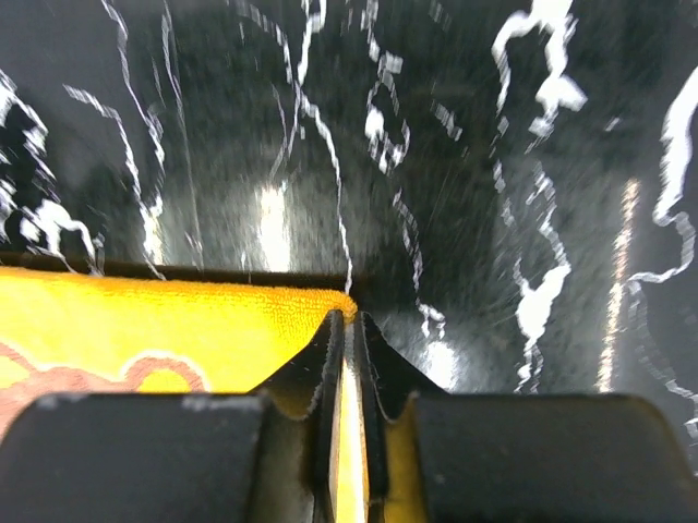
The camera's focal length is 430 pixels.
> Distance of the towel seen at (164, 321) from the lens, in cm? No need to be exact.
17
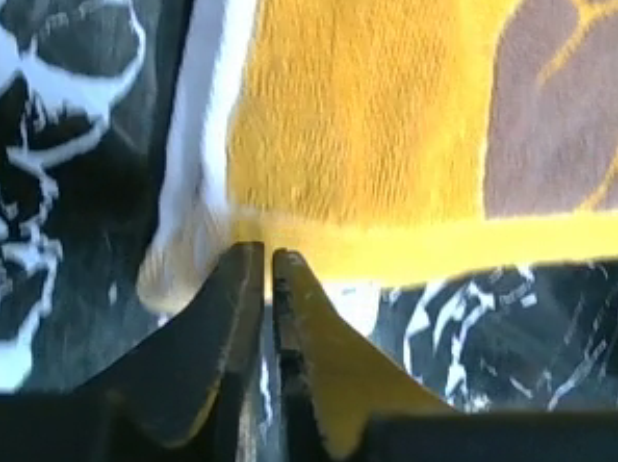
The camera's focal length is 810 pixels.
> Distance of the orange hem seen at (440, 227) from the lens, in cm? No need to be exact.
18
